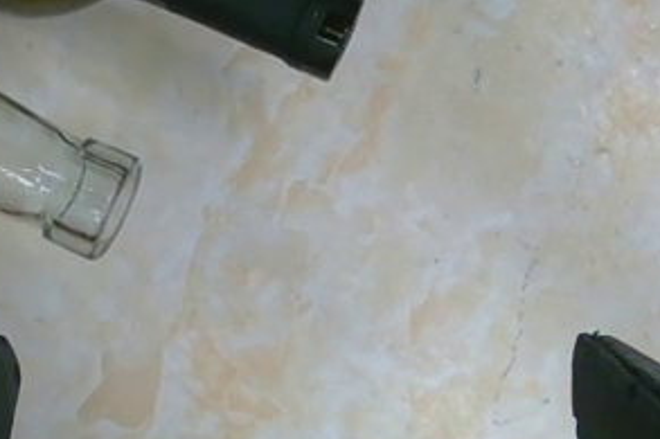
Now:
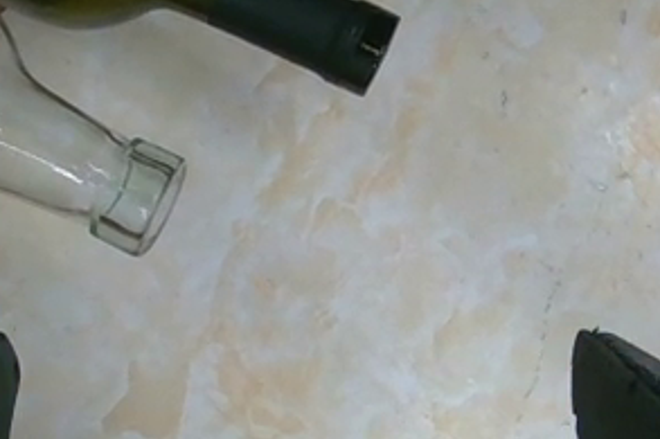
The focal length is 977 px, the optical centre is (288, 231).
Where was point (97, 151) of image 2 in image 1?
[49, 153]
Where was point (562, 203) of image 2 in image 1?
[537, 180]
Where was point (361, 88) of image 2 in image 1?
[325, 73]
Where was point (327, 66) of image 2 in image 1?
[290, 51]
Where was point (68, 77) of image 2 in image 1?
[30, 65]
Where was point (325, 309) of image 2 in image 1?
[299, 293]
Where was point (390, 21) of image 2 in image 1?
[354, 2]
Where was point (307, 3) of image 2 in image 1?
out of view
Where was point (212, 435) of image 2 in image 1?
[188, 422]
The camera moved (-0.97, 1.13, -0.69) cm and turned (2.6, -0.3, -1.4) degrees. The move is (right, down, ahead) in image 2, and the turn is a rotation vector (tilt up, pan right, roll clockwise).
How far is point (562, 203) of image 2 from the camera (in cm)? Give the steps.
In image 1: (537, 180)
Lens distortion: small
With the camera's turn undone = (537, 180) rotated by (-2.6, 0.3, 1.4) degrees = (543, 230)
Disparity in y = 230 - 203 = 27 px
Pixels from centre = 230 - 231 = -1 px
Depth = (focal length * move down - pixels from centre * move ahead) / disparity = (977 * 1.13 - (-1) * (-0.69)) / 27 = (1104.01 - 0.69) / 27 = 1103.32 / 27 = 40.9 cm
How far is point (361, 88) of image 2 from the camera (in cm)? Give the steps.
In image 1: (325, 73)
Lens distortion: small
With the camera's turn undone = (325, 73) rotated by (-2.6, 0.3, 1.4) degrees = (333, 119)
Disparity in y = 119 - 88 = 31 px
Pixels from centre = 119 - 231 = -112 px
Depth = (focal length * move down - pixels from centre * move ahead) / disparity = (977 * 1.13 - (-112) * (-0.69)) / 31 = (1104.01 - 77.28) / 31 = 1026.73 / 31 = 33.1 cm
